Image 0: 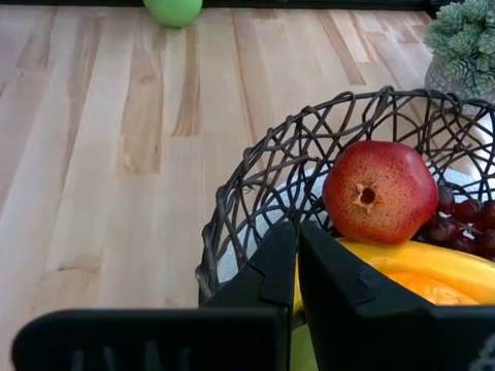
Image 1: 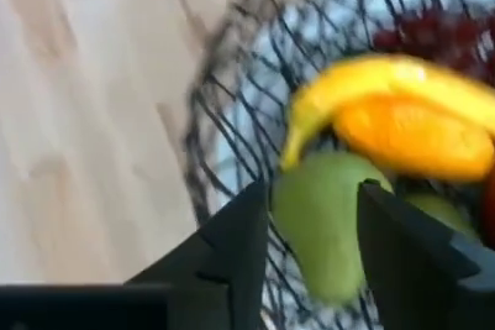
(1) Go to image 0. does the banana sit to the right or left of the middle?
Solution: Right.
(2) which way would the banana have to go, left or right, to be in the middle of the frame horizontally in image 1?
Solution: Left.
